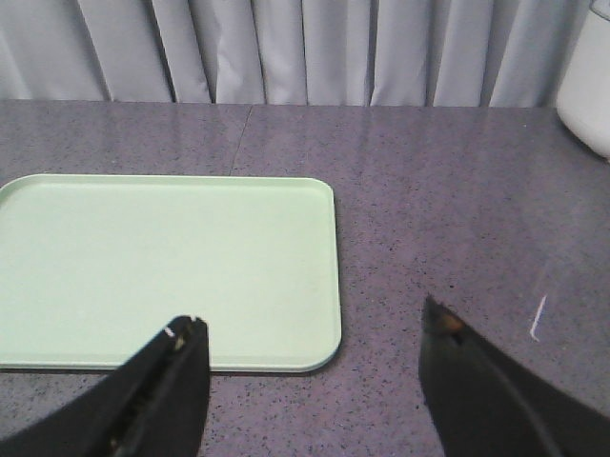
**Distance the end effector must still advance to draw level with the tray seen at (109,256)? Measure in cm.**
31.5 cm or so.

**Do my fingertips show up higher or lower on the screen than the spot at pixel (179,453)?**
The fingertips are higher in the shot.

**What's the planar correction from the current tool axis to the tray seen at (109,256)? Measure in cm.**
It's 19.2 cm left and 12.5 cm down in the gripper's frame.

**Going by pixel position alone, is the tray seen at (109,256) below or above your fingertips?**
In the picture, the tray seen at (109,256) is above the fingertips.

